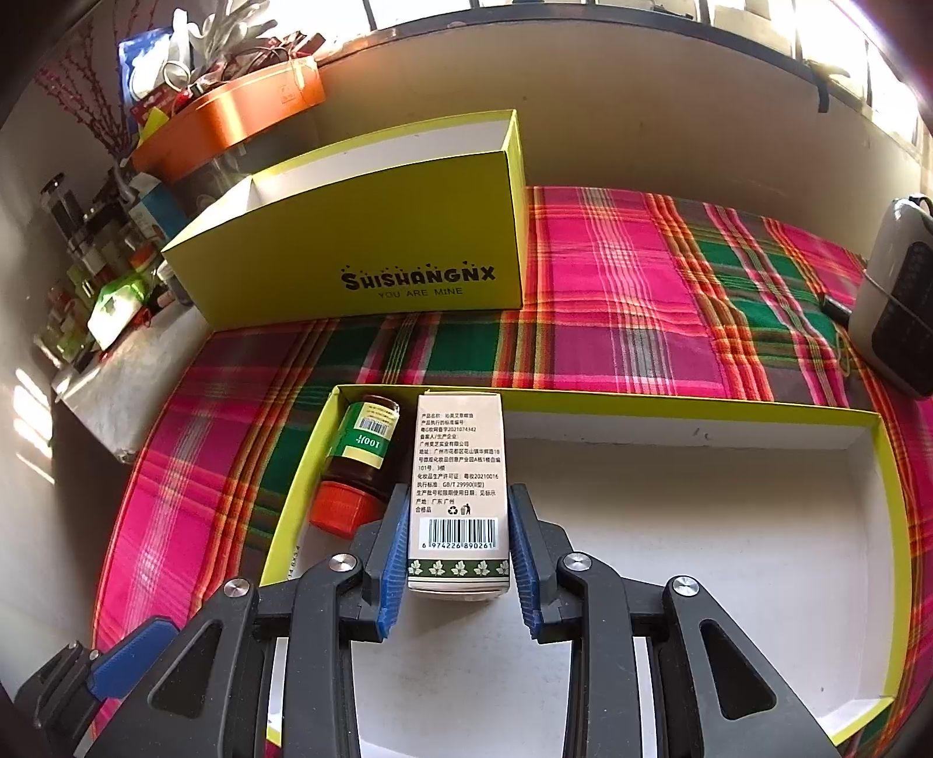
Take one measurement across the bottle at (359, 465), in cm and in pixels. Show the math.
Real size ~ 2.8 cm
Endpoints: (328, 455), (396, 478)
Apparent size = sqrt((396 - 328)**2 + (478 - 455)**2) = 72 px
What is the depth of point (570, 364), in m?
0.18
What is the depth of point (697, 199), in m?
0.34
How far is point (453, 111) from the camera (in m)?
0.35
